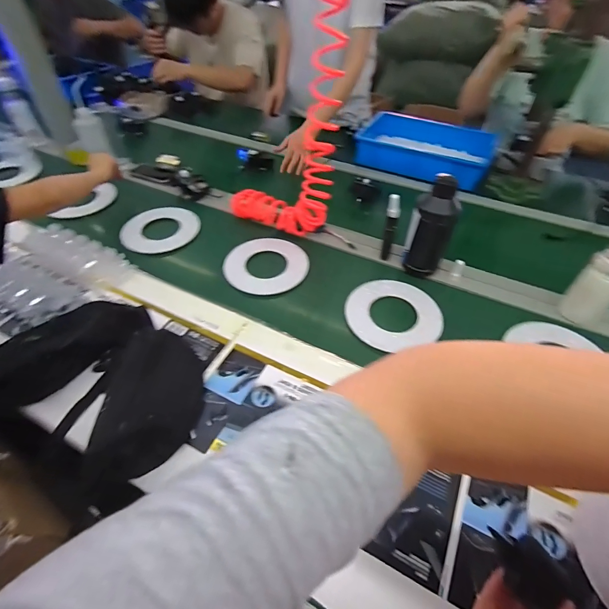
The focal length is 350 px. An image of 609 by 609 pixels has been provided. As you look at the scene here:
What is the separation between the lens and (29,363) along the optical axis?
631 mm

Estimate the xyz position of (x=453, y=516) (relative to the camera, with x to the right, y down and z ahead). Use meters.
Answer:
(0.207, 0.295, 0.480)

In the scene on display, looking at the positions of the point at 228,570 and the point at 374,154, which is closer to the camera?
the point at 228,570

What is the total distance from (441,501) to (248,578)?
42.7 centimetres

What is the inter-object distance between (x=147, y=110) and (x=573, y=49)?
1.437 metres

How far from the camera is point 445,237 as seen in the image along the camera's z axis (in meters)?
0.737

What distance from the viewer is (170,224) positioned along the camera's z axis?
3.111 ft

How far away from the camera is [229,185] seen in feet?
4.127

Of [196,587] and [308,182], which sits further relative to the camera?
[308,182]

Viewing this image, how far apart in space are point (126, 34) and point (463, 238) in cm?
208.9

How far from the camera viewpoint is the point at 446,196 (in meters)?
0.679

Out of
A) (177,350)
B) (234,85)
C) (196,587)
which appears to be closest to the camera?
(196,587)

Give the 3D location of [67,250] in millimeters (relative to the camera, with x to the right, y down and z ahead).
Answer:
(-503, -114, 735)

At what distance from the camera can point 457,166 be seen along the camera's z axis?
3.421 ft

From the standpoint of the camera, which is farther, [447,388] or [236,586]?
[447,388]

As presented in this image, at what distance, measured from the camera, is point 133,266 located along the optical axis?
79.7cm

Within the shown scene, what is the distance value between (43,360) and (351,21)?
117.4 cm

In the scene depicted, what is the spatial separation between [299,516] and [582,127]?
1.303 meters

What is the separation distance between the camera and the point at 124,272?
0.774 metres

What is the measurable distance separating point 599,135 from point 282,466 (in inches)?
53.64

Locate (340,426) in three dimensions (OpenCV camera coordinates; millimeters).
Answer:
(20, 70, 198)

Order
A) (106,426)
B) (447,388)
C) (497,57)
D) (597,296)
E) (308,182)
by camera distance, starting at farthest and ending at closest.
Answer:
(497,57) > (308,182) > (597,296) > (106,426) > (447,388)

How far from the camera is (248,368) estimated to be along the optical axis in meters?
0.641
